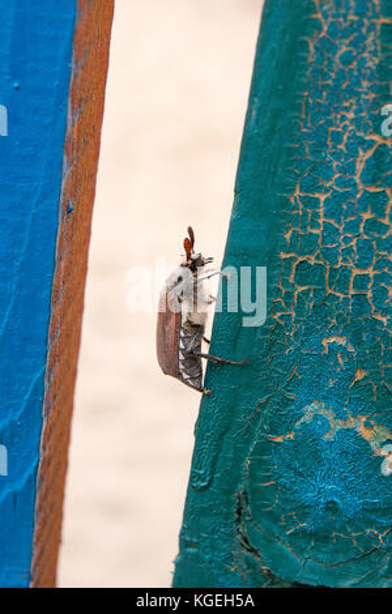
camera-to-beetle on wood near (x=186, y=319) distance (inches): 7.8
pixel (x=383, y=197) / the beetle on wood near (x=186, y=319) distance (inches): 2.5
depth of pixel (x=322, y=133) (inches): 5.6
